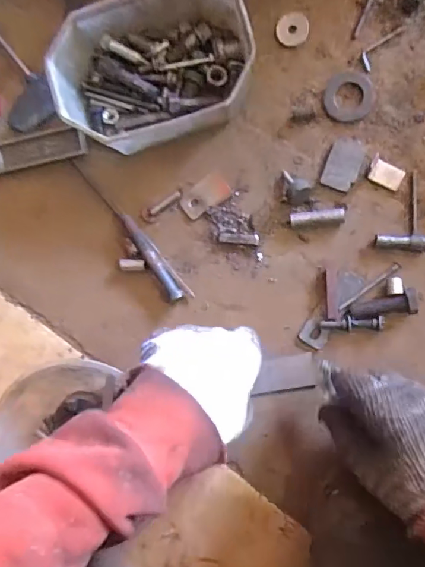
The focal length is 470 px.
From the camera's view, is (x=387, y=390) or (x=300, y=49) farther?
(x=300, y=49)

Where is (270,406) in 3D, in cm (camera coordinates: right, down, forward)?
(5.6, 11.9, 45.1)

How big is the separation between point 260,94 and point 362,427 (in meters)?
0.31

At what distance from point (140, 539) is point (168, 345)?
231 millimetres

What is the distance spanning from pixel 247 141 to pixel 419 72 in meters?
0.17

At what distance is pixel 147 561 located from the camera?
0.47m

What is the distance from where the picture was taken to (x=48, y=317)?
0.49 meters

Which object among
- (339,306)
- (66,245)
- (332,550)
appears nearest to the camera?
(332,550)

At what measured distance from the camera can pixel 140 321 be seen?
1.558 feet

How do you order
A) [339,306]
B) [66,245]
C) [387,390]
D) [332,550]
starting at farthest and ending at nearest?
1. [66,245]
2. [339,306]
3. [332,550]
4. [387,390]

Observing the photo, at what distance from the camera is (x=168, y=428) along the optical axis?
31.3 cm

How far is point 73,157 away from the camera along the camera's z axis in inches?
18.85

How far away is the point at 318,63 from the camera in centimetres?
45.3

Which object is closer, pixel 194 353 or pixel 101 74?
pixel 194 353

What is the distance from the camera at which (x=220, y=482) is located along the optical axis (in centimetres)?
45.0

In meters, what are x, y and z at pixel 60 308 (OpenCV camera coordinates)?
(-0.154, 0.026, 0.485)

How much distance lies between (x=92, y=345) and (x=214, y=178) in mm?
206

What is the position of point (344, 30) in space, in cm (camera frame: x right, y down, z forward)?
(12.3, -23.4, 45.0)

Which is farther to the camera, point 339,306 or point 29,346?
point 29,346

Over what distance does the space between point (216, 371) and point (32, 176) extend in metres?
0.29

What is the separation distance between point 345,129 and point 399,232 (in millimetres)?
110

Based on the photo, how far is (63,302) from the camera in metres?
0.48

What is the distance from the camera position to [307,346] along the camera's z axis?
1.467 feet
